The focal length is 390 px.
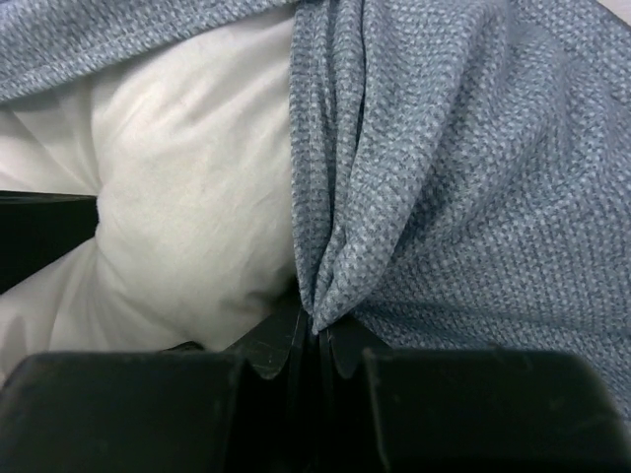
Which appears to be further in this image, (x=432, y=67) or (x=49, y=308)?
(x=49, y=308)

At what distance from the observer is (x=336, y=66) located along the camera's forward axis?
10.7cm

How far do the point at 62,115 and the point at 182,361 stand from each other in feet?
0.542

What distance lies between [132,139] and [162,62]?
0.026 meters

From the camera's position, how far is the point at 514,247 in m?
0.108

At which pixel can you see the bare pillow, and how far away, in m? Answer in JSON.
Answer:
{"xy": [187, 197], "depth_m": 0.116}

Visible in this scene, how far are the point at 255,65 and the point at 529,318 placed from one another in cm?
11.2

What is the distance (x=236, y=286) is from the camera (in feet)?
0.384

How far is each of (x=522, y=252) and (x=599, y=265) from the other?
0.023 meters

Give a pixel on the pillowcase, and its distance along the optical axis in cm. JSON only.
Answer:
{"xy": [463, 168], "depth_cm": 10.1}

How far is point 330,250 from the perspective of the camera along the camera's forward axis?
0.342ft

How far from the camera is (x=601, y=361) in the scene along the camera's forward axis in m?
0.115

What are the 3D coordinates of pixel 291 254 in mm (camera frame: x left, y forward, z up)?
(7, 117, -5)

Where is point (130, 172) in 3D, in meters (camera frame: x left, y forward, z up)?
(0.058, 0.120, 0.021)

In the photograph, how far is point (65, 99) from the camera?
0.491 ft

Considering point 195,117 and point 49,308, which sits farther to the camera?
point 49,308

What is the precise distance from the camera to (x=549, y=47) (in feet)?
0.358

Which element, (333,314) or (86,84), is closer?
(333,314)

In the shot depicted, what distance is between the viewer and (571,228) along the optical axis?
0.105m
